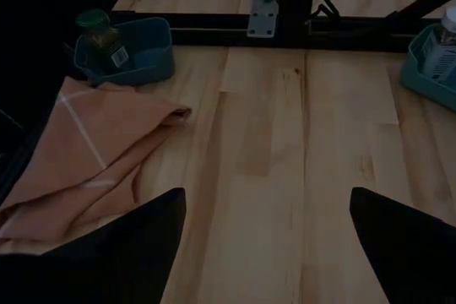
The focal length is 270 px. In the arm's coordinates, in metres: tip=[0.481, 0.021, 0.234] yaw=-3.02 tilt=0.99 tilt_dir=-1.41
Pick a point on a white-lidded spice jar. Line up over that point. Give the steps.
White-lidded spice jar: pixel (449, 41)
Spot straight below the gripper: (267, 298)
Error right in the image ≈ 0.261 m
Error up in the image ≈ 0.296 m
Image right, in the arm's axes = (cos(yaw), sin(yaw)) = (cos(-3.02), sin(-3.02)) = (-0.993, -0.121)
Image up, in the arm's axes = (-sin(yaw), cos(yaw)) = (0.121, -0.993)
Move = error right · image right + error up · image up = 0.261 · (-0.993, -0.121) + 0.296 · (0.121, -0.993) = (-0.223, -0.326) m
New position = tip + move = (0.481, 0.021) + (-0.223, -0.326) = (0.258, -0.305) m
Length of the move = √((-0.223)² + (-0.326)²) = 0.395 m
Lined up before moving (within 0.02 m)? 0.395 ≥ 0.02, so no
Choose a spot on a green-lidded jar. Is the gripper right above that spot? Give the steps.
Green-lidded jar: pixel (102, 36)
Spot straight below the gripper: (267, 298)
Error right in the image ≈ -0.238 m
Error up in the image ≈ 0.342 m
Image right, in the arm's axes = (cos(yaw), sin(yaw)) = (cos(-3.02), sin(-3.02)) = (-0.993, -0.121)
Image up, in the arm's axes = (-sin(yaw), cos(yaw)) = (0.121, -0.993)
Move = error right · image right + error up · image up = -0.238 · (-0.993, -0.121) + 0.342 · (0.121, -0.993) = (0.278, -0.311) m
New position = tip + move = (0.481, 0.021) + (0.278, -0.311) = (0.759, -0.290) m
Length of the move = √(0.278² + (-0.311)²) = 0.417 m
Lined up (within 0.02 m)? 0.417 ≥ 0.02, so no
